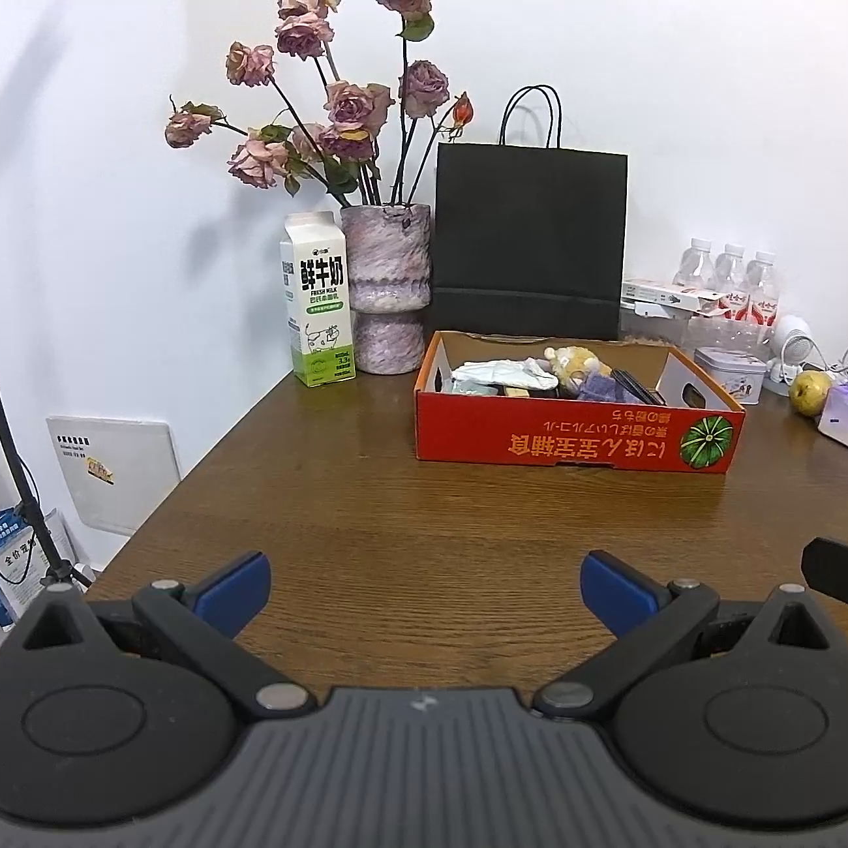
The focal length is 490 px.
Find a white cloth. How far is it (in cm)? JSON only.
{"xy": [499, 372], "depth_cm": 50.5}
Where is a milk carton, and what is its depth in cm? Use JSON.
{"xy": [314, 257], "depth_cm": 58.1}
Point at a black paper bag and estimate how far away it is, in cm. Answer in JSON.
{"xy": [528, 248], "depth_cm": 59.2}
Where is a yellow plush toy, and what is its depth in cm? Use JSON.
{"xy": [571, 363], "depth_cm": 50.8}
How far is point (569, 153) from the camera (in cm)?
52.9
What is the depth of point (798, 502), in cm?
38.0
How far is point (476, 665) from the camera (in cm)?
25.4
